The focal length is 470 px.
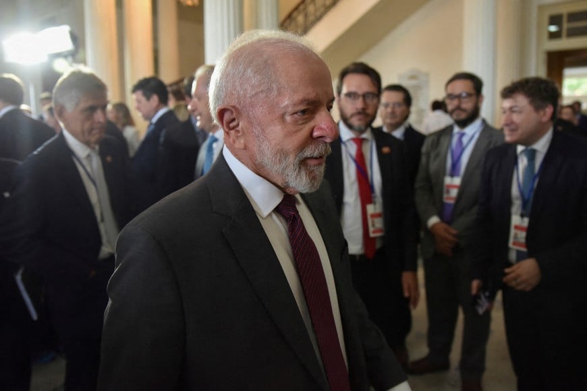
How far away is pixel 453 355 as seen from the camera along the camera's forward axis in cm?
334

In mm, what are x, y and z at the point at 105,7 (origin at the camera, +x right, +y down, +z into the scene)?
(-3649, -3662, 9031)

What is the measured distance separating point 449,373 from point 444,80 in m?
7.90

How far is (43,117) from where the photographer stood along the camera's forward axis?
5707 mm

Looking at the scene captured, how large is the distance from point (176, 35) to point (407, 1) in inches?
235

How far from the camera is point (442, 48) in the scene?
9.75m

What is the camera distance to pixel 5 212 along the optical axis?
205cm

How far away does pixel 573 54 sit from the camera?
31.3 feet

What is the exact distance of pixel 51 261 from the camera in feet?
6.80

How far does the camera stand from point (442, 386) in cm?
289

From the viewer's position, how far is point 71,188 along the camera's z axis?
7.01 feet

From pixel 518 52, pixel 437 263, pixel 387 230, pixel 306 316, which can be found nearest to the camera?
pixel 306 316

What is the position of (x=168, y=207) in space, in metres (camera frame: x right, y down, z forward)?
(-0.26, 0.02, 0.95)

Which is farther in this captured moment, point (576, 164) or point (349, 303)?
point (576, 164)

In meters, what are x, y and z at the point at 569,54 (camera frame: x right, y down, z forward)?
(5.65, -2.89, 9.51)

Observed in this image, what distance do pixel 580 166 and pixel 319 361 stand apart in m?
1.68

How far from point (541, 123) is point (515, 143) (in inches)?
5.7

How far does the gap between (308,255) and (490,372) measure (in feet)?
8.58

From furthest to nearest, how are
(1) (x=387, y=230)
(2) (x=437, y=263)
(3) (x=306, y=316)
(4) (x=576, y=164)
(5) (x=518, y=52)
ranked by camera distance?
(5) (x=518, y=52), (2) (x=437, y=263), (1) (x=387, y=230), (4) (x=576, y=164), (3) (x=306, y=316)

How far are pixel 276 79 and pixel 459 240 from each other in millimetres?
2197

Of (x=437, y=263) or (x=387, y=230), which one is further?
(x=437, y=263)

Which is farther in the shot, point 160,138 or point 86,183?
point 160,138

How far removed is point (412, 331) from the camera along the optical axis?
379 centimetres
